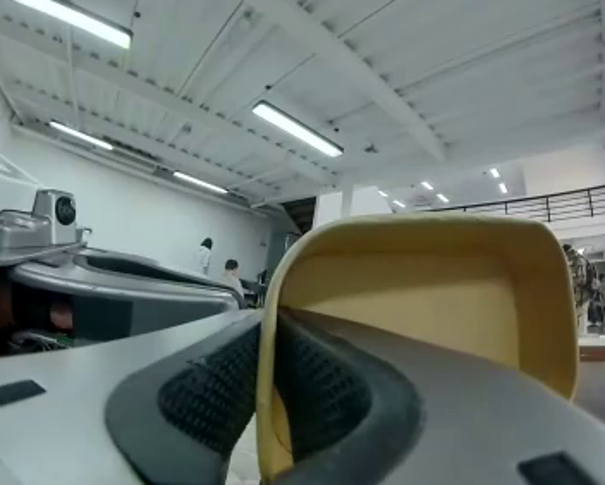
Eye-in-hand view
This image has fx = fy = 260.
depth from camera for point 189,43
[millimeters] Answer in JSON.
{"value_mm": 1927}
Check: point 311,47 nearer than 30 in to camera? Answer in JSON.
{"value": false}
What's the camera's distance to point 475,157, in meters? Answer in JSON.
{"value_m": 2.982}
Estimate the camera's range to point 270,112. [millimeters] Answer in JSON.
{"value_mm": 2467}
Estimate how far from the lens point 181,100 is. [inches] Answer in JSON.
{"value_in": 114.1}
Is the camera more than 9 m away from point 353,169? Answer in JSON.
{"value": false}
